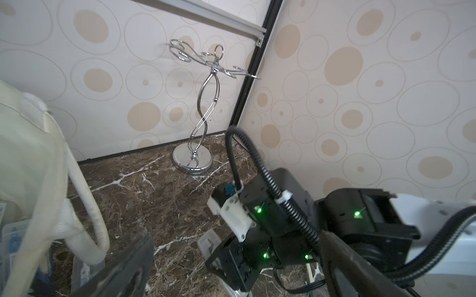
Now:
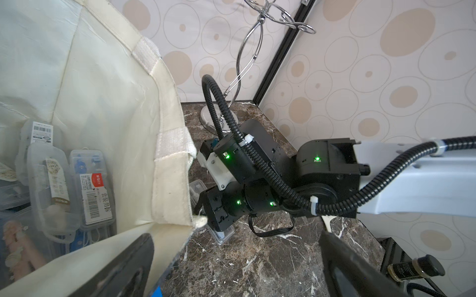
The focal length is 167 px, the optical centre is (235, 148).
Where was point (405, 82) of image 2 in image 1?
[351, 106]
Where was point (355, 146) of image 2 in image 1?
moved
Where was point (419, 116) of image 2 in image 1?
[368, 135]
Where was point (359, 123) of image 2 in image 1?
[322, 144]
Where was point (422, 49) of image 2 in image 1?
[357, 79]
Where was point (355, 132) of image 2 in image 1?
[320, 152]
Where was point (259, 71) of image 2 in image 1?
[228, 104]
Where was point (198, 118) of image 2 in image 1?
[171, 159]
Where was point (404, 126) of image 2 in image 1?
[358, 144]
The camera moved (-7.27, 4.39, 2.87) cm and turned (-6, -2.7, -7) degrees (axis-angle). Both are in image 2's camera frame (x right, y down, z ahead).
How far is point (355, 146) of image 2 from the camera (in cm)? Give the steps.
Same point in image 1: it moved, so can't triangulate
Depth by eye ≈ 18.6 cm
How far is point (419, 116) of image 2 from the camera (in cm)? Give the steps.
Same point in image 1: (368, 135)
Lens distortion: small
Corrected for the turn = (368, 135) rotated by (6, 2.7, 7) degrees = (384, 134)
Parallax in x = 384 − 419 = -35 px
Pixels from centre = 384 − 235 = 149 px
Depth = (focal length × move right − pixels from centre × move ahead) ÷ parallax = (167 × (-7.27) − 149 × 2.87) ÷ (-35) = (-1214.09 − 427.63) ÷ (-35) = -1641.72 ÷ (-35) = 46.9 cm
